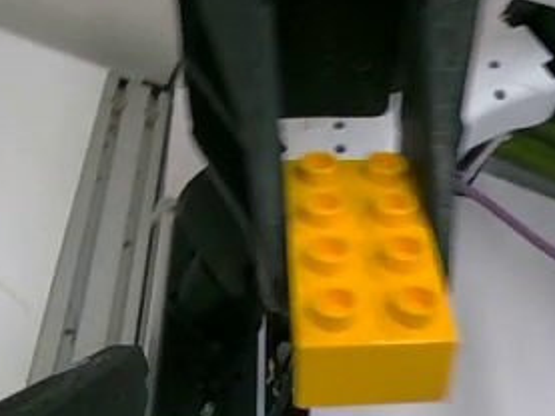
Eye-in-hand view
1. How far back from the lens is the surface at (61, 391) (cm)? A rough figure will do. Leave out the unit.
12
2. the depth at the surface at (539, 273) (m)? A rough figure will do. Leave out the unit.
0.80
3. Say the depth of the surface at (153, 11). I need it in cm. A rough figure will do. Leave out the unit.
75
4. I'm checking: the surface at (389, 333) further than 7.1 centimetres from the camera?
Yes.
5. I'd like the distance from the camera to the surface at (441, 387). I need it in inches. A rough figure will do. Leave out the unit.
6
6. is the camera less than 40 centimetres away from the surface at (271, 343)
No.
